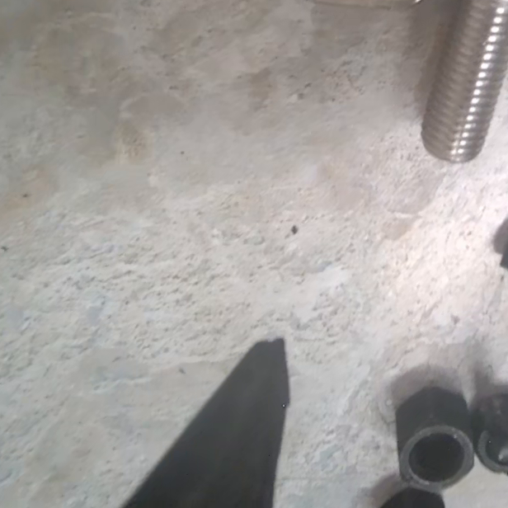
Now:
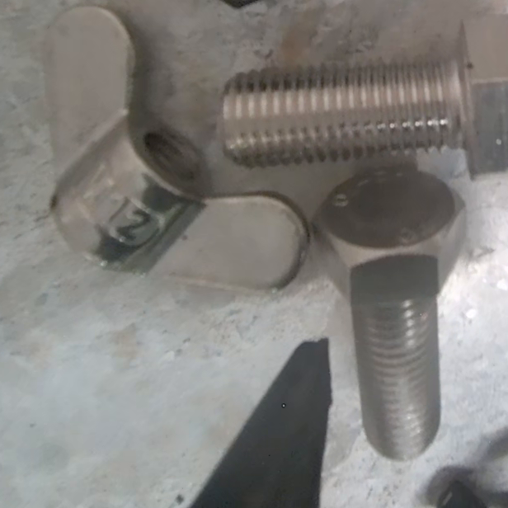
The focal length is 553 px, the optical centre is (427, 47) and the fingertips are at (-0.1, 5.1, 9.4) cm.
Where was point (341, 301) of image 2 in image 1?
[435, 47]
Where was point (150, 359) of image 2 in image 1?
[278, 100]
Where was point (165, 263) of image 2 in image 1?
out of view
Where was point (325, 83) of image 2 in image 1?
out of view
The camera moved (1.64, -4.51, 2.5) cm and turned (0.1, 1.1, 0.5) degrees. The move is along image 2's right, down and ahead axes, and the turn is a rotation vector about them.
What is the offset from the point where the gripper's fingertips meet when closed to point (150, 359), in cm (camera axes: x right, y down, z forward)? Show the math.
Same point in image 1: (278, 100)
Lens distortion: small
With the camera's turn undone = (278, 100) rotated by (-0.1, -1.1, -0.5) degrees = (267, 103)
Parallax in y = 103 - 359 = -256 px
Pixels from centre = 103 - 47 = 56 px
Depth = (focal length · move down - pixels from centre · move ahead) / parallax = (553 · (-4.51) - 56 · 2.5) / (-256) = (-2494.03 - 140) / (-256) = -2634.03 / (-256) = 10.3 cm
Right of the camera ≈ -5.1 cm
Down from the camera ≈ 5.4 cm
From the fingertips = (right, down, depth) - fingertips = (-5.1, 5.4, 10.3) - (-0.1, 5.1, 9.4) = (-5.0, 0.3, 0.9) cm
Is that point where the fingertips would close? no
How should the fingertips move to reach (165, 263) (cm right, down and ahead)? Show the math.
Same point in image 1: out of view, so can't triangulate
Estimated depth ≈ 9.5 cm
Right of the camera ≈ -4.5 cm
Down from the camera ≈ 3.4 cm
From the fingertips = (right, down, depth) - fingertips = (-4.5, 3.4, 9.5) - (-0.1, 5.1, 9.4) = (-4.4, -1.7, 0.1) cm
Is that point where the fingertips would close? maybe
